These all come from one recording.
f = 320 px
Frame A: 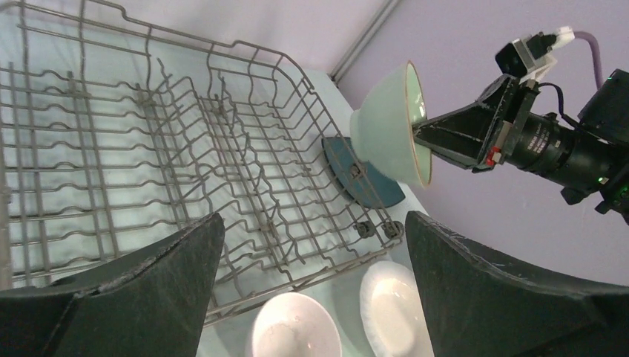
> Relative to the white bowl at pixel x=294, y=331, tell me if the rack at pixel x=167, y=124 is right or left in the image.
Left.
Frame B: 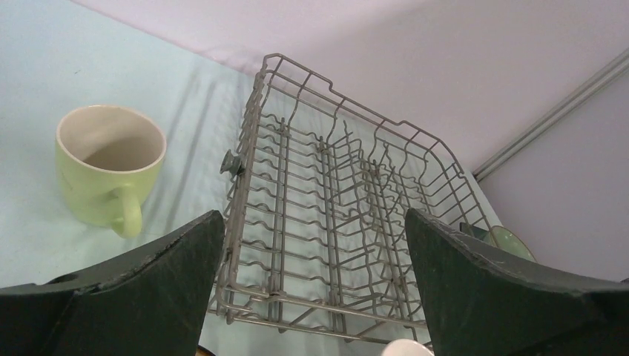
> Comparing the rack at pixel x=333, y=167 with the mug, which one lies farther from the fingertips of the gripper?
The rack.
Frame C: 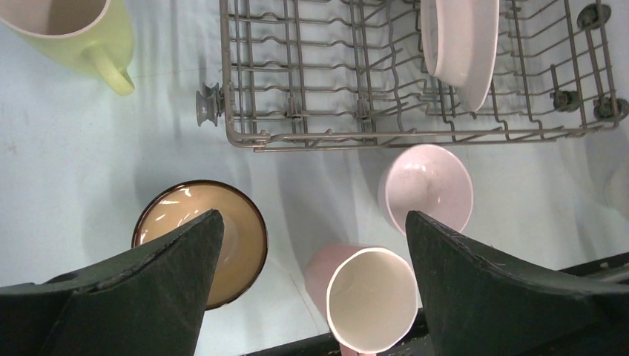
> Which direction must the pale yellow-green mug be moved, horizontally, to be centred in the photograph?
Right.
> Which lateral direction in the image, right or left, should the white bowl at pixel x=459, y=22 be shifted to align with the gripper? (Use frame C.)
Left.
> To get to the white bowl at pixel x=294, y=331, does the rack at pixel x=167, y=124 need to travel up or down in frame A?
Down.
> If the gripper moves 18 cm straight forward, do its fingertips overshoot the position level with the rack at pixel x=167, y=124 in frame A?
No.
